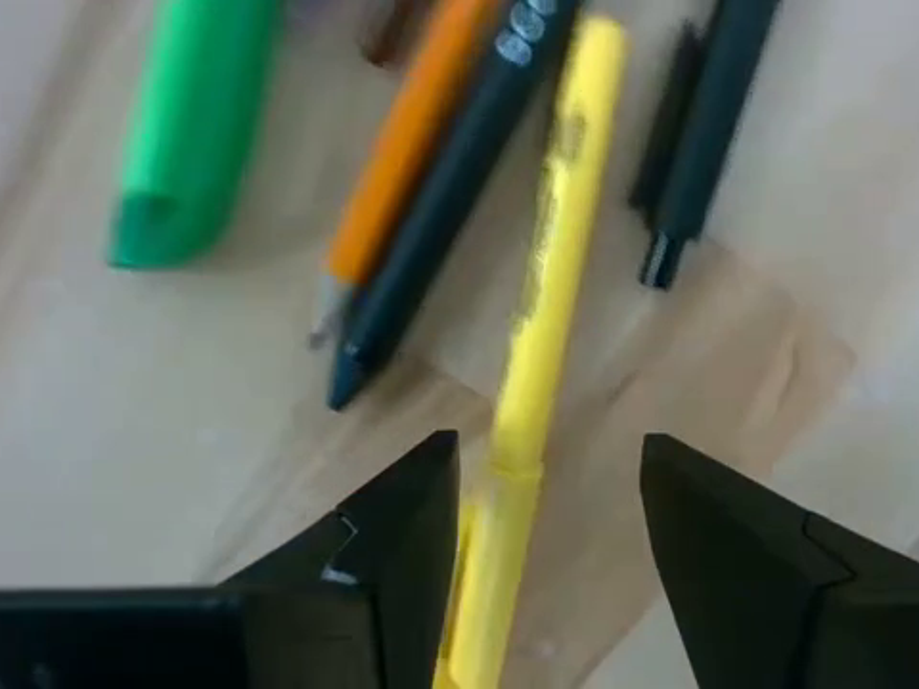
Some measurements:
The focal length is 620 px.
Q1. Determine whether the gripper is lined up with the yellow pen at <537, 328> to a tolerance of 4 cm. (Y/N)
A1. Y

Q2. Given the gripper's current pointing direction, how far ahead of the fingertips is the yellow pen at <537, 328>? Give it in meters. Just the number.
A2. 0.007

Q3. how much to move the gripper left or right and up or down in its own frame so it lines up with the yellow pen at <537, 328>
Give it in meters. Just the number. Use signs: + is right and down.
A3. [-0.003, -0.023]

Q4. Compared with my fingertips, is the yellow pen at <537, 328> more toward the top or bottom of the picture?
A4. top

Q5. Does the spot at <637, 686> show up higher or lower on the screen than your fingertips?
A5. lower

